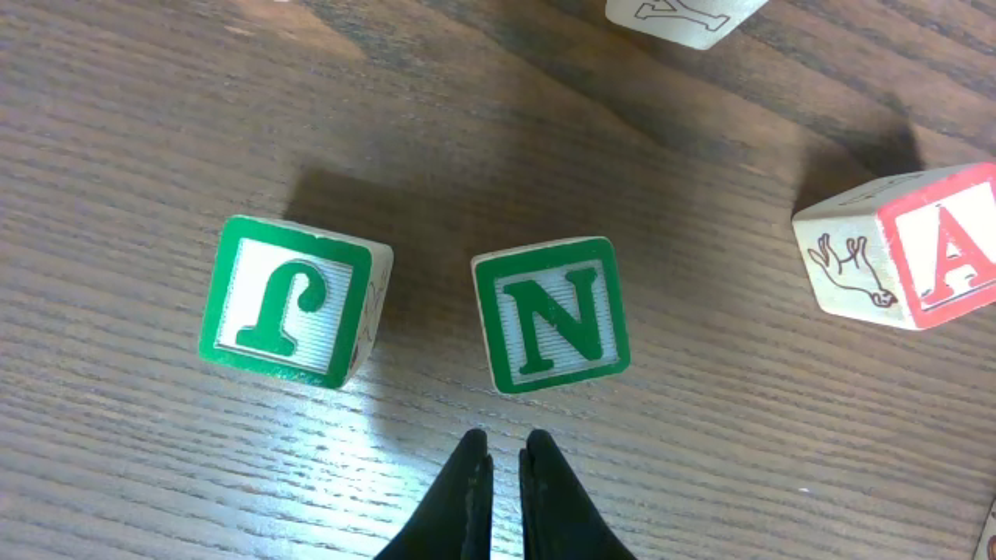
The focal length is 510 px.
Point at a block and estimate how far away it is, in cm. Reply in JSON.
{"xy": [299, 280], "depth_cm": 10.0}
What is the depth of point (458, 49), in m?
0.129
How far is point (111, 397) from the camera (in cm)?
12.9
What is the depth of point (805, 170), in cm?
13.7
